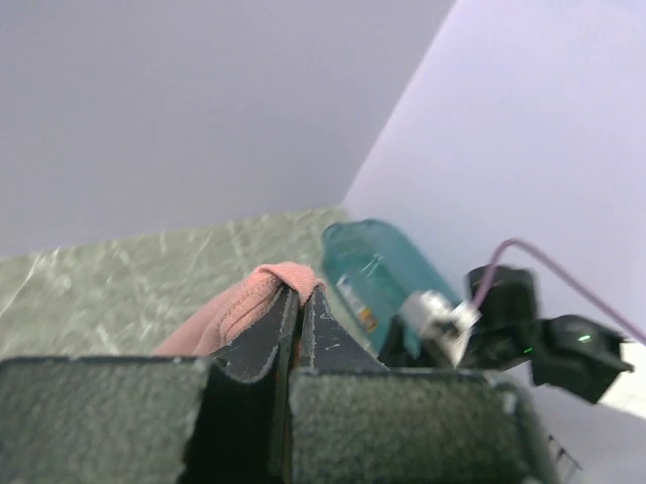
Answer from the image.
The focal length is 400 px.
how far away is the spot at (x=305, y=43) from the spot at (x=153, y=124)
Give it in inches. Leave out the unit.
11.1

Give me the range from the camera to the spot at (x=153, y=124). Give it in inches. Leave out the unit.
23.7

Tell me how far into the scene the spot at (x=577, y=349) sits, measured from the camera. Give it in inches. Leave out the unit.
15.5

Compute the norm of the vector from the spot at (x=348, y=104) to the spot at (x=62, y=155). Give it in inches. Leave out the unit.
20.9

